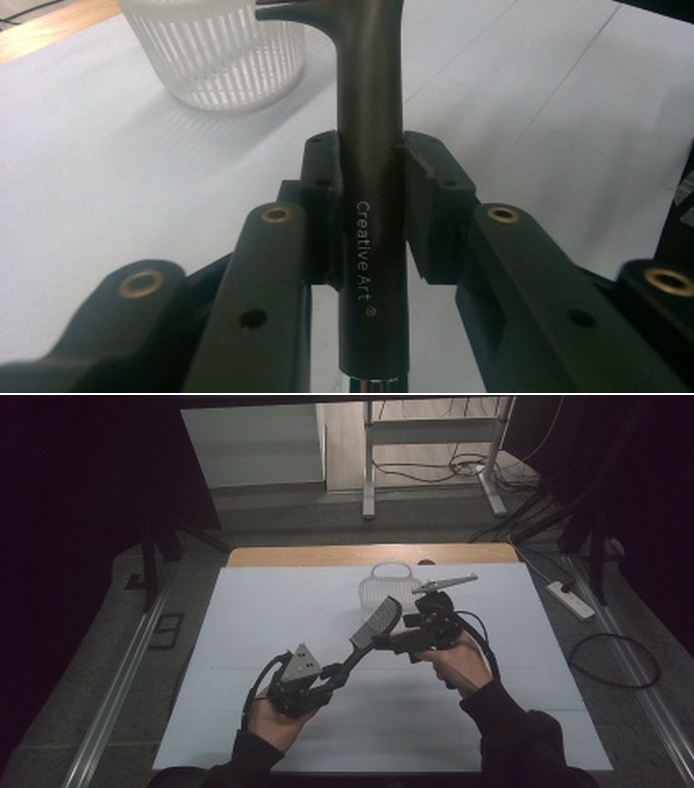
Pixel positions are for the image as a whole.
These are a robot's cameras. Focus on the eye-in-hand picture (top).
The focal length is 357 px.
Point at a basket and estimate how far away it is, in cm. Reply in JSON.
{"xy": [217, 50], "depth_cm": 23.4}
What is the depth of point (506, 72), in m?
0.33
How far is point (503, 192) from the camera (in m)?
0.25
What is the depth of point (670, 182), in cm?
25.9
